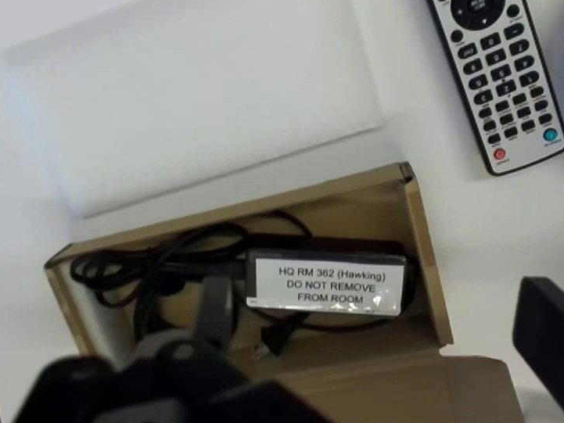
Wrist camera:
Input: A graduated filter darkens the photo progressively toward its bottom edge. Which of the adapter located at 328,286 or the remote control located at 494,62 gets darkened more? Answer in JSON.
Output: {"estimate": "the adapter"}
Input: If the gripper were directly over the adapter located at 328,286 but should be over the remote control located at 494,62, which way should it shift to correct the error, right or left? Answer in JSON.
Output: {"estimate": "right"}
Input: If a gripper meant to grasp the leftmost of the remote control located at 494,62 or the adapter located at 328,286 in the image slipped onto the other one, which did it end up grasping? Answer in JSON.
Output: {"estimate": "the remote control"}
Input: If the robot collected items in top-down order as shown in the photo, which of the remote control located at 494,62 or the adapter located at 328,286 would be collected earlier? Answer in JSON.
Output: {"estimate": "the remote control"}
